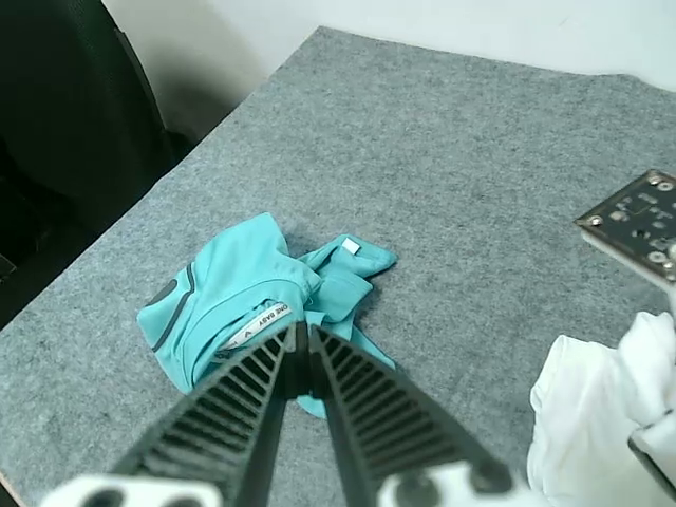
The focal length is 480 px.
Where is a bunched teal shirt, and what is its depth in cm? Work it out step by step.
Pixel: (244, 301)
Edges: (139, 312), (370, 285)
Apparent size = sqrt((370 - 139)^2 + (312 - 285)^2) = 233 px
Physical size: about 17.4 cm
Distance = focal length * physical size / apparent size = 480 * 17.4 / 233 = 35.8 cm
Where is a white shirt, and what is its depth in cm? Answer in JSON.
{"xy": [602, 406], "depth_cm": 28.2}
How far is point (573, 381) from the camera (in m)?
0.293
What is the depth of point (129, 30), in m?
0.906
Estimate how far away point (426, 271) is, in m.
0.385
